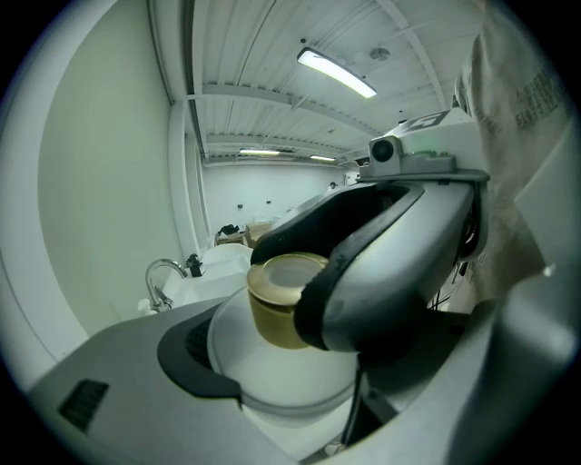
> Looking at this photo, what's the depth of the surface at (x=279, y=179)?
5.2 m
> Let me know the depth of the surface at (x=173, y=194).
1.3 m
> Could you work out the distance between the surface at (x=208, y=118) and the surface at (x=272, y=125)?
1.5 m
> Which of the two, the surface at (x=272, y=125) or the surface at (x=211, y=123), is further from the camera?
the surface at (x=272, y=125)
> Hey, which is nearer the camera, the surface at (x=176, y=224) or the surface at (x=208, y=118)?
the surface at (x=176, y=224)
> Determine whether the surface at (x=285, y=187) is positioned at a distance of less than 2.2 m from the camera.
nope
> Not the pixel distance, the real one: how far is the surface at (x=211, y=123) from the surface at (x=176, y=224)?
2.4 m
